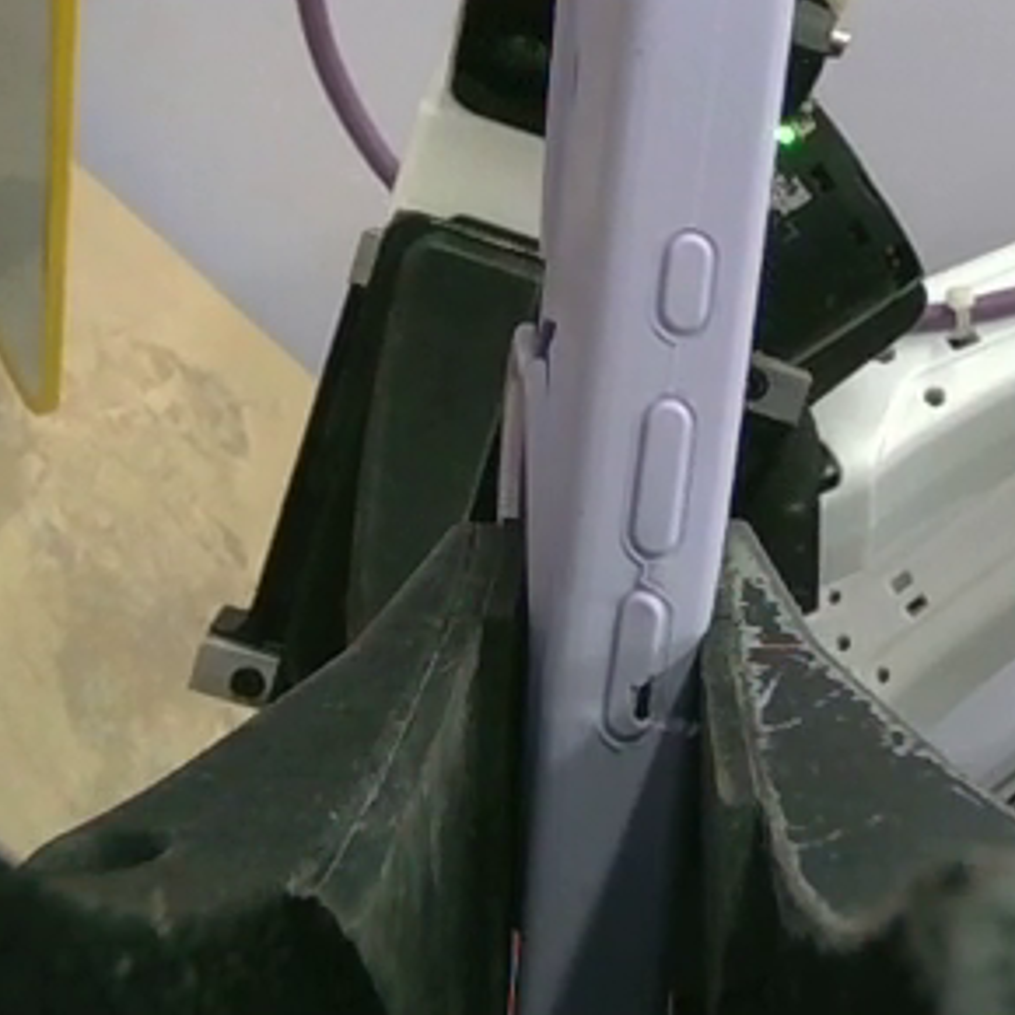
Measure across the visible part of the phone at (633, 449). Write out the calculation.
Actual size ≈ 1.6 cm
Opposite edges: (522, 437), (737, 461)
Size in pixels = √((737 - 522)² + (461 - 437)²) = 216 px
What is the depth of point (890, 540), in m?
0.414
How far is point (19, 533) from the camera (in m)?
0.541
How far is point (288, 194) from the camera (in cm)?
79.8
